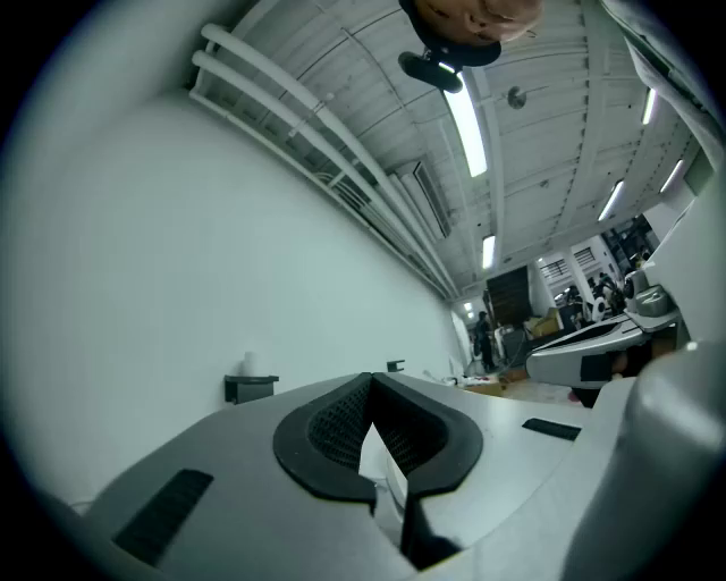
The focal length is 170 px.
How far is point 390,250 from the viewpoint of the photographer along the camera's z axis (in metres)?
2.311

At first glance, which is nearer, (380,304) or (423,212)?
(380,304)

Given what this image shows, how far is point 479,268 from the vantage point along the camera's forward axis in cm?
354.7

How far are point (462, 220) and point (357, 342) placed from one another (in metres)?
2.369

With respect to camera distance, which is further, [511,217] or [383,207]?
[511,217]

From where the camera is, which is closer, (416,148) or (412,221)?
(416,148)

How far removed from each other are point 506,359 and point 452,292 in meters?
2.029

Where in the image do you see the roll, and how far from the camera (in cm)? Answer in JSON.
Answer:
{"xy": [251, 364], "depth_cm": 54.7}

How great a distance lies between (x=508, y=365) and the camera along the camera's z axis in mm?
2822

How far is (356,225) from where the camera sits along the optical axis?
1.740 m

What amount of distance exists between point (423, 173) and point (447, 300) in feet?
12.155

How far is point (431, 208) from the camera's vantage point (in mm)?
1794

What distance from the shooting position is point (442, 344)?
281.2 centimetres

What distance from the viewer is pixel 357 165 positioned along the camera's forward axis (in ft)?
4.479

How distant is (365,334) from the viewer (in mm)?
1223

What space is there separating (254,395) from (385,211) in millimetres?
1746

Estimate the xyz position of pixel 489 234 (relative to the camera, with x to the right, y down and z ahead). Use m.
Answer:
(2.184, -0.951, 2.546)

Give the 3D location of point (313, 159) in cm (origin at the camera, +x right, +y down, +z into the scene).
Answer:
(-48.7, -123.4, 137.5)
